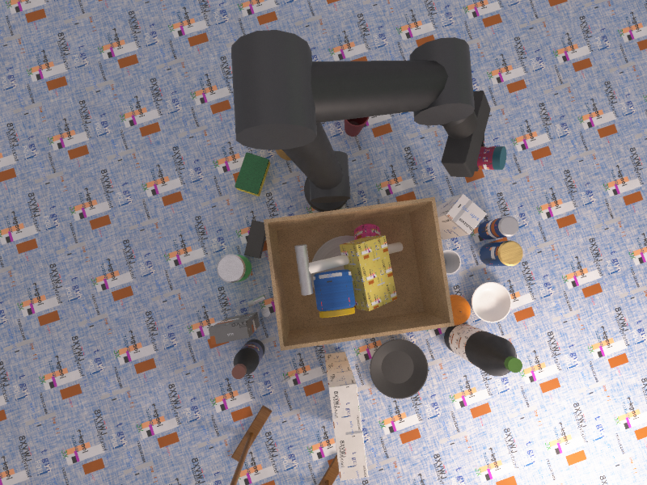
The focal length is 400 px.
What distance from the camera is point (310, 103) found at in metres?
0.461

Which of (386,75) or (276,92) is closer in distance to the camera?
(276,92)

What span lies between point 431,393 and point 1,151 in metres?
1.394

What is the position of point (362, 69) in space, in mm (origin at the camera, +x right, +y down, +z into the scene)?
(52, -230, 524)

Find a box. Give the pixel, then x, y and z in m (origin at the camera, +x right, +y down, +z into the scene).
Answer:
(255, 239), at (-0.187, -0.008, 1.096)

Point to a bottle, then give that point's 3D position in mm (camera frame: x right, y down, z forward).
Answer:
(247,358), at (-179, 275, 939)

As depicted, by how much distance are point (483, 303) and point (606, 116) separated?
66.9 cm

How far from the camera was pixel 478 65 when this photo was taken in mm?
1170

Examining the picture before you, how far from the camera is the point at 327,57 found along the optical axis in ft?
3.805

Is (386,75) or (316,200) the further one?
(316,200)

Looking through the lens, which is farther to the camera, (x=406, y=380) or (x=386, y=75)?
(x=406, y=380)

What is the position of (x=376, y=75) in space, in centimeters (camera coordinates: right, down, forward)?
(7.2, -22.6, 53.4)

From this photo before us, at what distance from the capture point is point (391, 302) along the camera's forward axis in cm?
112.0

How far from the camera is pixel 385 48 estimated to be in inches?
45.89

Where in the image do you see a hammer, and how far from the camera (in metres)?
(323, 264), 0.892 metres

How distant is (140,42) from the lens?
1.148 m

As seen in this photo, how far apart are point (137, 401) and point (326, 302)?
638mm

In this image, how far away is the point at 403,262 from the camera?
1.128 m

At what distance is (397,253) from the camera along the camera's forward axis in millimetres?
1129

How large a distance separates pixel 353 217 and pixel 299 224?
0.143m
